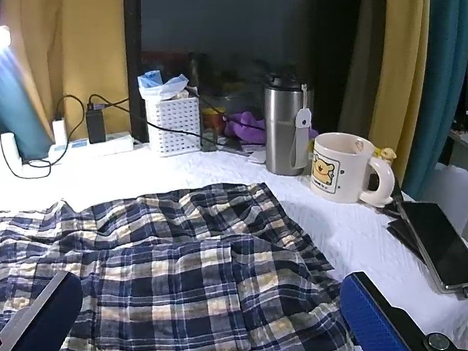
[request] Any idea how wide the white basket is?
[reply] 10.5 centimeters.
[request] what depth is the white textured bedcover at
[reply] 37.1 centimeters.
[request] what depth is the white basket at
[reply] 59.0 centimeters.
